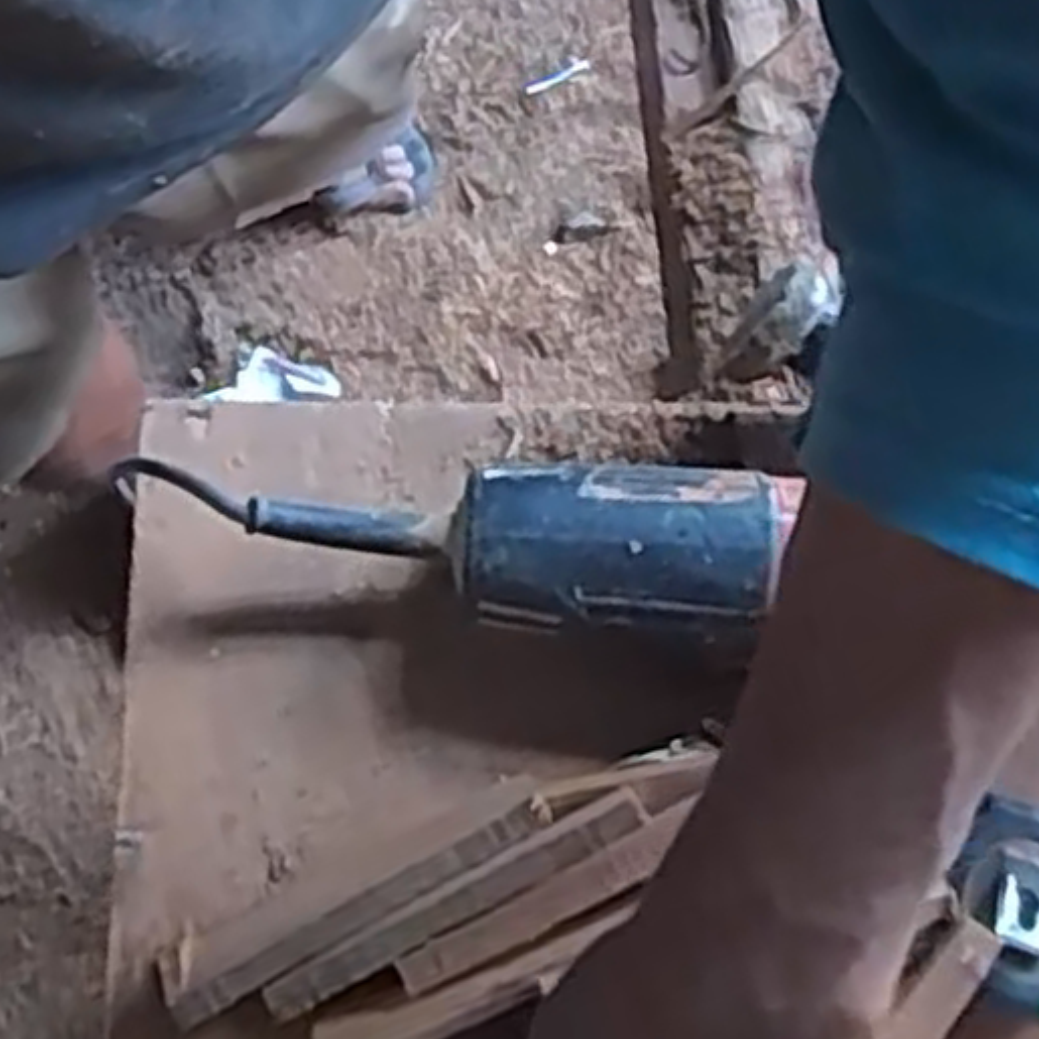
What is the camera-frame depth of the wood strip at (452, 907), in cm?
45.2
